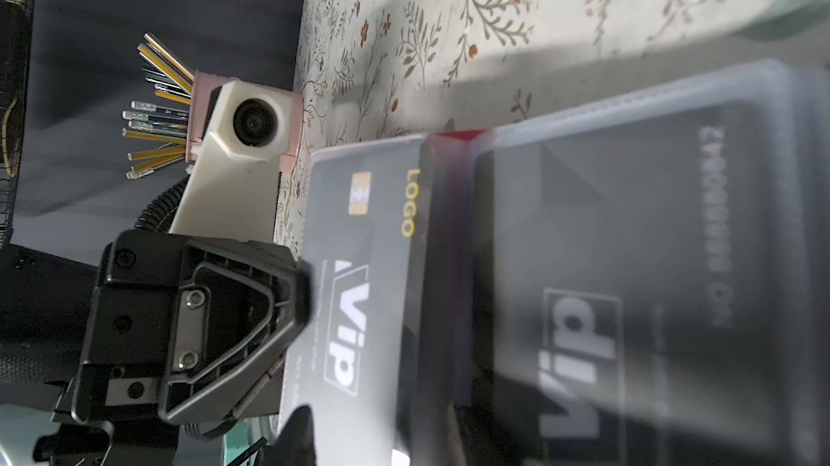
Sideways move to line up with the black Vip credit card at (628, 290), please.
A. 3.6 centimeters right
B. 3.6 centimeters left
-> A
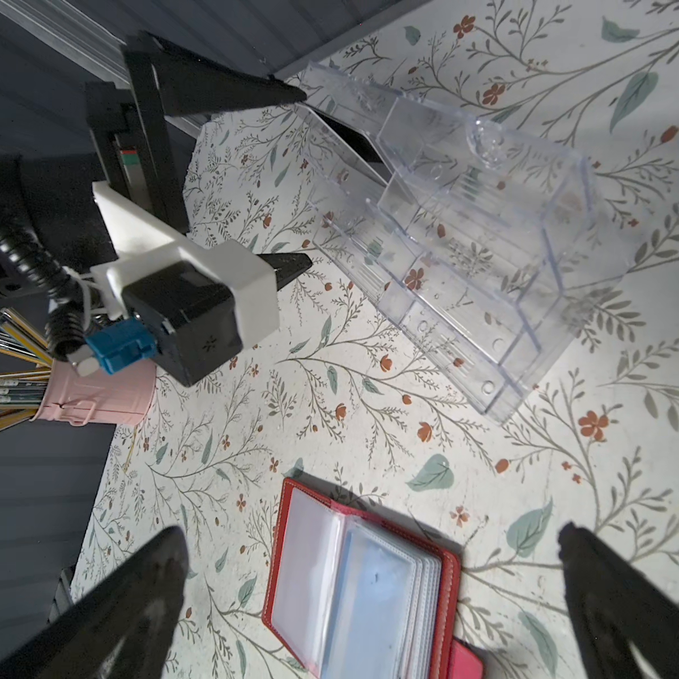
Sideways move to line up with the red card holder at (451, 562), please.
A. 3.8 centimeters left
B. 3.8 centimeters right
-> B
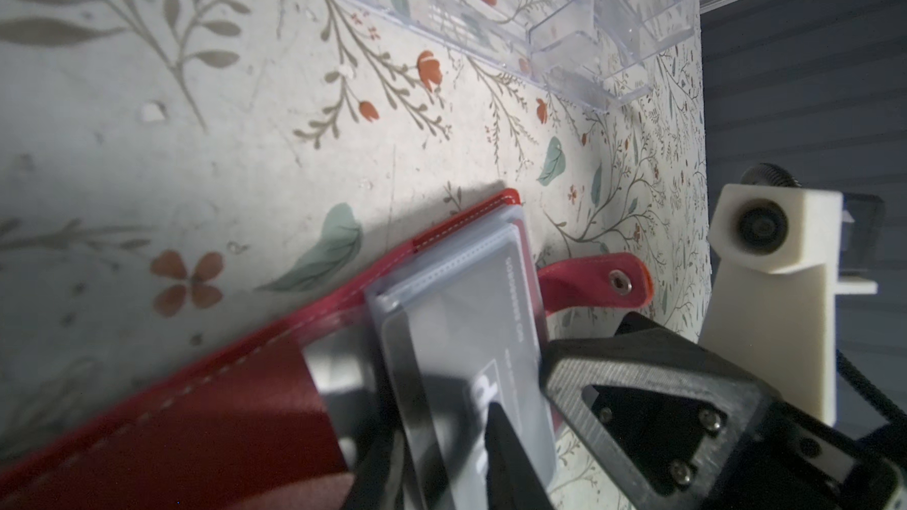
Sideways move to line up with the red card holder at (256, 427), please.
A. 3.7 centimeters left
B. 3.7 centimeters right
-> A
